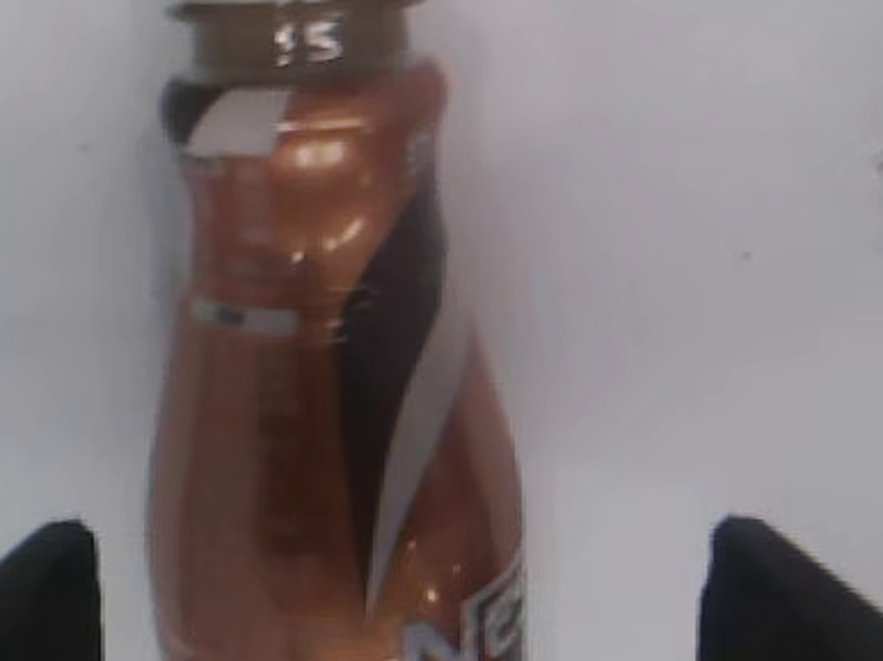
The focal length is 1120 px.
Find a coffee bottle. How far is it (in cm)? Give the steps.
Position in the image: (335, 547)
Endpoints: (167, 368), (483, 357)
Apparent size = sqrt((483 - 167)**2 + (368 - 357)**2) = 316 px
Actual size ~ 4.4 cm
Distance from the camera = focal length * actual size / apparent size = 1120 * 4.4 / 316 = 15.6 cm
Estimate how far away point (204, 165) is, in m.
0.139
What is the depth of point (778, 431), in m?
0.200
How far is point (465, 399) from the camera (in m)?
0.151
